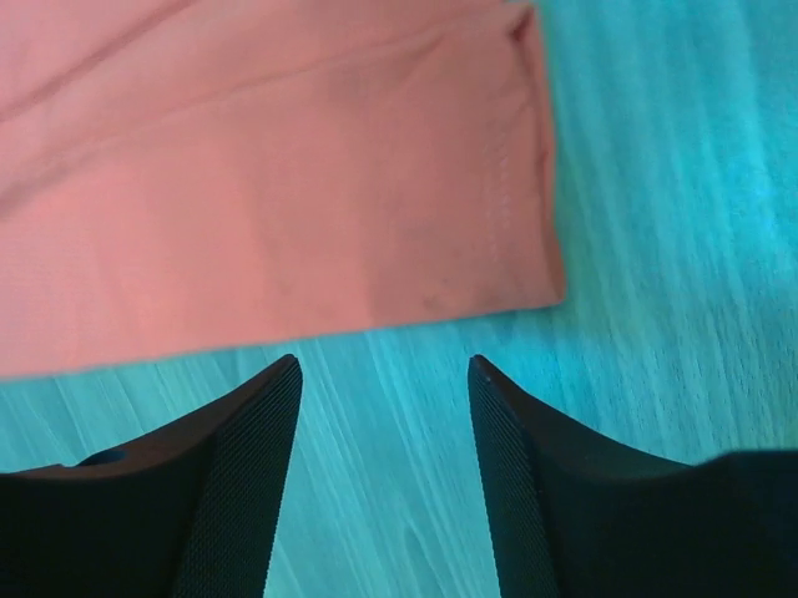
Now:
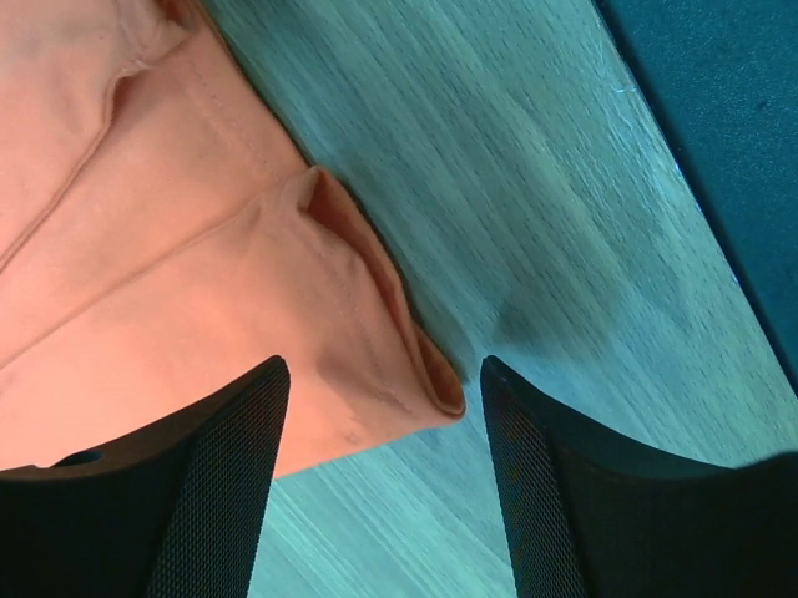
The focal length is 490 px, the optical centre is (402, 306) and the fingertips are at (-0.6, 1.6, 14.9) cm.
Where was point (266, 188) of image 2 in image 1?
[458, 16]
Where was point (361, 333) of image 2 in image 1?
[498, 189]
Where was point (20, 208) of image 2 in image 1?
out of view
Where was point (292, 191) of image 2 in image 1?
[488, 25]
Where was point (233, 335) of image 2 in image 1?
[352, 165]
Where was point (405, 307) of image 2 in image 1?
[553, 171]
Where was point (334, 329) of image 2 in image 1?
[469, 180]
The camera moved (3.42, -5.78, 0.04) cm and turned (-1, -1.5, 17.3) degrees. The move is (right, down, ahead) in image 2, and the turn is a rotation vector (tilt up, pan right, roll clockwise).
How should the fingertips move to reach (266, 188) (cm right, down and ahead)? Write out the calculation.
Same point in image 1: (458, 16)
Lens distortion: small
With the camera's turn undone = (458, 16) rotated by (1, 1.5, -17.3) degrees = (380, -1)
Parallax in y = -1 - 188 = -189 px
Pixels from centre = -1 - 306 = -307 px
Depth = (focal length * move down - pixels from centre * move ahead) / parallax = (490 * (-5.78) - (-307) * 0.04) / (-189) = (-2832.2 - (-12.28)) / (-189) = -2819.92 / (-189) = 14.9 cm
Right of the camera = (x - centre x) * depth / focal length = (266 - 402) * 14.9 / 490 = -4.1 cm
Down from the camera = (y - centre y) * depth / focal length = (188 - 306) * 14.9 / 490 = -3.6 cm
From the fingertips = (right, down, depth) - fingertips = (-4.1, -3.6, 14.9) - (-0.6, 1.6, 14.9) = (-3.5, -5.2, 0.0) cm
Would closing now pinch that exact spot? no
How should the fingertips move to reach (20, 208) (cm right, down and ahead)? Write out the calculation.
Same point in image 1: out of view, so can't triangulate
Depth by eye ≈ 18.8 cm
Right of the camera ≈ -14.9 cm
Down from the camera ≈ -3.8 cm
From the fingertips = (right, down, depth) - fingertips = (-14.9, -3.8, 18.8) - (-0.6, 1.6, 14.9) = (-14.3, -5.4, 3.9) cm
Would closing now pinch that exact spot? no
